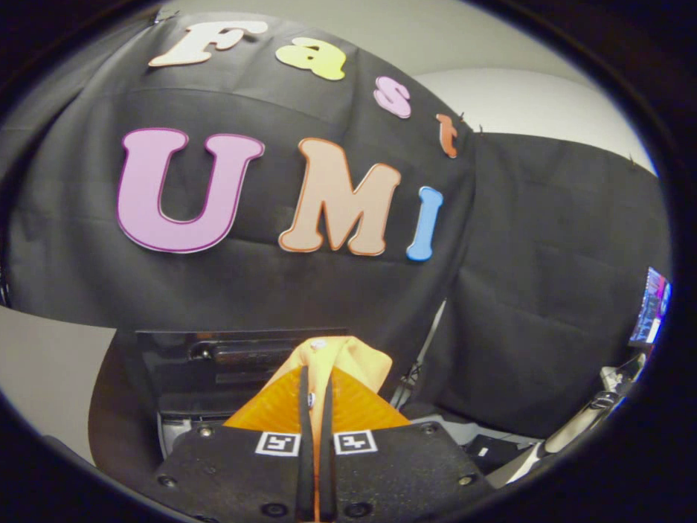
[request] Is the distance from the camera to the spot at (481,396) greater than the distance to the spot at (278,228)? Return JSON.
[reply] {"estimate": true}
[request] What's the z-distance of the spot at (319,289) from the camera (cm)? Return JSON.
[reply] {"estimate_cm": 61.0}
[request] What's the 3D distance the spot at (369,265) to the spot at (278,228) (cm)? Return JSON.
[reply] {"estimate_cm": 29.4}
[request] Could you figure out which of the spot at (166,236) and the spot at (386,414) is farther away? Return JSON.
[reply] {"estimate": "spot at (166,236)"}
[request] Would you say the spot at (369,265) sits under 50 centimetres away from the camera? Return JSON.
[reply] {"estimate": false}
